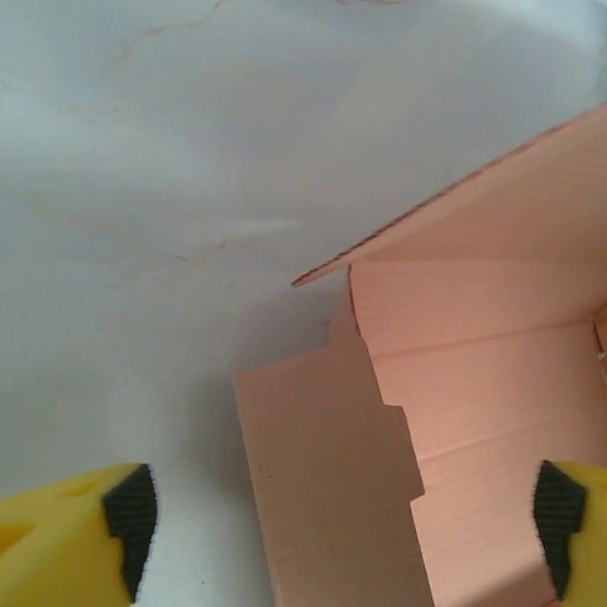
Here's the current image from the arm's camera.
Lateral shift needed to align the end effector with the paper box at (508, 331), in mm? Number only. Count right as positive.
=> 67
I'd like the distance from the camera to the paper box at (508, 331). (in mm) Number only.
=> 201
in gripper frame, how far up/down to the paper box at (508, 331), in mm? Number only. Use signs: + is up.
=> -26
